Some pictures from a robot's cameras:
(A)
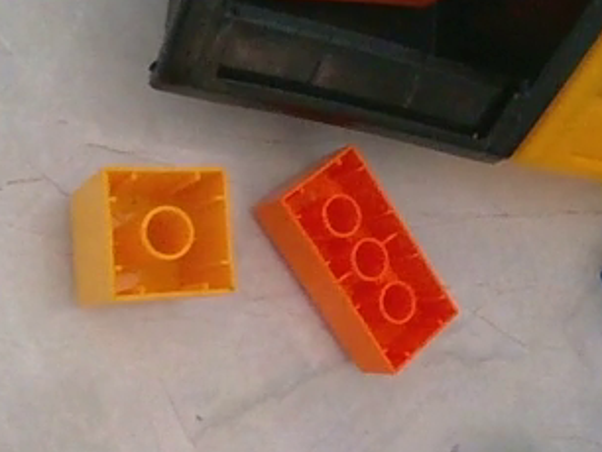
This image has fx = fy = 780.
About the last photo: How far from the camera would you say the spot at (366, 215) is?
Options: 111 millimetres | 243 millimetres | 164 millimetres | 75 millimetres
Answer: 243 millimetres
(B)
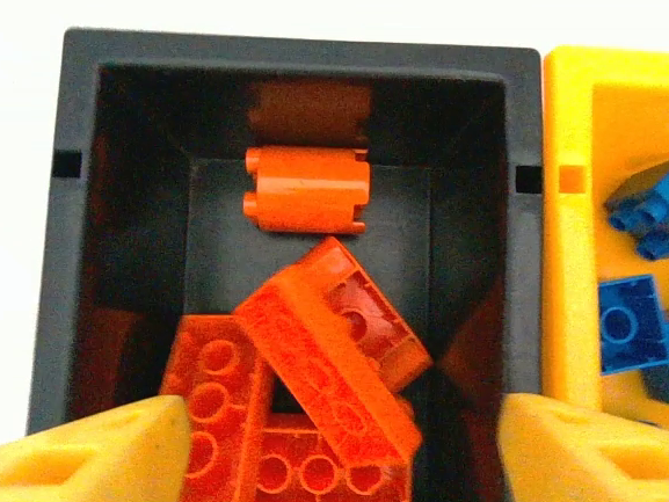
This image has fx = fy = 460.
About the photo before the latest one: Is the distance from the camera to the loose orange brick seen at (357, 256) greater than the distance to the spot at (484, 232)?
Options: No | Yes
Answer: No
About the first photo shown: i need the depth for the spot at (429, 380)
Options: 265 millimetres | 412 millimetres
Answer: 265 millimetres
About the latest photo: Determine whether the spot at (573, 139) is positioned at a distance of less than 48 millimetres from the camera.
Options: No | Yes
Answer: No
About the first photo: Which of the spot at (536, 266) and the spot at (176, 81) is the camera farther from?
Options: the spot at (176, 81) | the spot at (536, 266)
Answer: the spot at (536, 266)
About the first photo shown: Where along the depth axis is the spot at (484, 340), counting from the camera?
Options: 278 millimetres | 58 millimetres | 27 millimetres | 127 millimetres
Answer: 278 millimetres
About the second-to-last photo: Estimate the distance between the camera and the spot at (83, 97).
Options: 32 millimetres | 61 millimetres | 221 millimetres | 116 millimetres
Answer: 221 millimetres
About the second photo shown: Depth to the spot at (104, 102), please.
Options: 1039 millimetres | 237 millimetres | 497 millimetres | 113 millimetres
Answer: 113 millimetres
